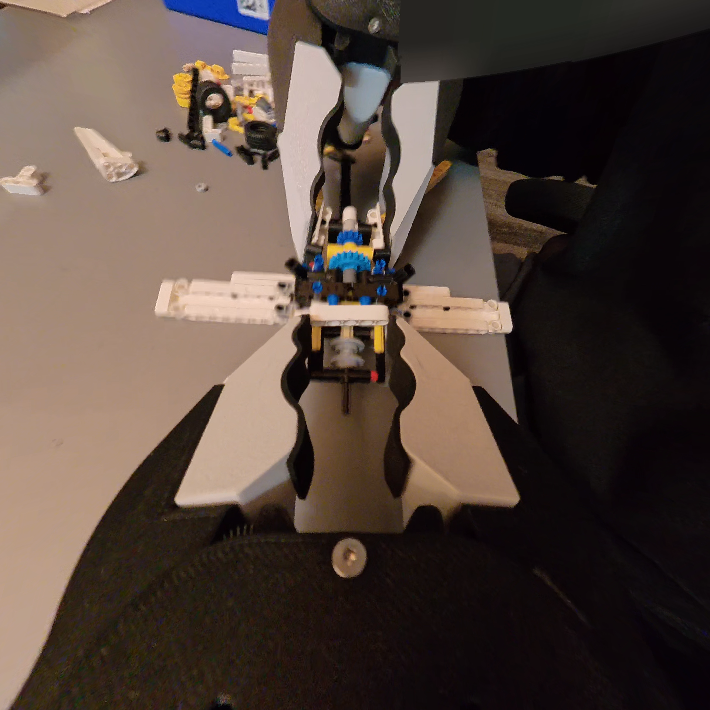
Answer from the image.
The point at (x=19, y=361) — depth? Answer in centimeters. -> 16.7 cm.
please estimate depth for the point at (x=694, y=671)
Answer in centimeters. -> 16.7 cm.
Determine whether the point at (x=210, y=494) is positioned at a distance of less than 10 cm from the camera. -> Yep.
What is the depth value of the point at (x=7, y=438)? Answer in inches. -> 5.8 in.
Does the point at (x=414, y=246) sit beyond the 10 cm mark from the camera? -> Yep.
